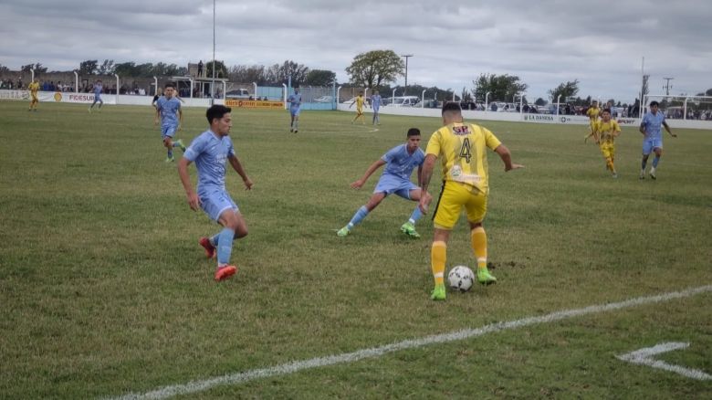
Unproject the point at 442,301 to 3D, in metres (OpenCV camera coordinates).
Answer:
(0.86, 1.01, 7.52)

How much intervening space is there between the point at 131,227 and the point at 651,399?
7.84m

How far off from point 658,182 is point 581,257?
11.1 m

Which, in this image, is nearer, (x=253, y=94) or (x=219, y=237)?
(x=219, y=237)

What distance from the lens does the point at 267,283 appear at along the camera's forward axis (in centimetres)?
807

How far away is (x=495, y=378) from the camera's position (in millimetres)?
5422

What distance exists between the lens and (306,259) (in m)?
9.27

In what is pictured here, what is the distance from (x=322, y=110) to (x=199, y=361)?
6895cm

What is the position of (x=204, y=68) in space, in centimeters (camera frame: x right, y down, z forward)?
(-1581, -1381, 7906)

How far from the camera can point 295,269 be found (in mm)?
8719

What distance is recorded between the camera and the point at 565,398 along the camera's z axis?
511cm

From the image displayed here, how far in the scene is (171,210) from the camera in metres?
12.5

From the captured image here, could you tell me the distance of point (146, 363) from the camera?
5539 mm

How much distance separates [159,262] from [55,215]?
359 cm

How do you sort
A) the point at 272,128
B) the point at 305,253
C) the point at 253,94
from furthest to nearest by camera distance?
1. the point at 253,94
2. the point at 272,128
3. the point at 305,253

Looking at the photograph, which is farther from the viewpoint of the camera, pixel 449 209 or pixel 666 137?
pixel 666 137

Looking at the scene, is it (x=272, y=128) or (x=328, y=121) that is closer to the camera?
(x=272, y=128)

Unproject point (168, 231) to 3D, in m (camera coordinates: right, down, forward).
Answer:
(-2.68, 0.45, 10.77)

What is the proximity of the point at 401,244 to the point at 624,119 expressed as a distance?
57.6 m

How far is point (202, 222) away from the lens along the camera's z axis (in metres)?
11.6

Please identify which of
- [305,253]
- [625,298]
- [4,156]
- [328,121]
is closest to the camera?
[625,298]

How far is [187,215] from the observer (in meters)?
12.1

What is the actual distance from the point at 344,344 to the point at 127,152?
17656mm
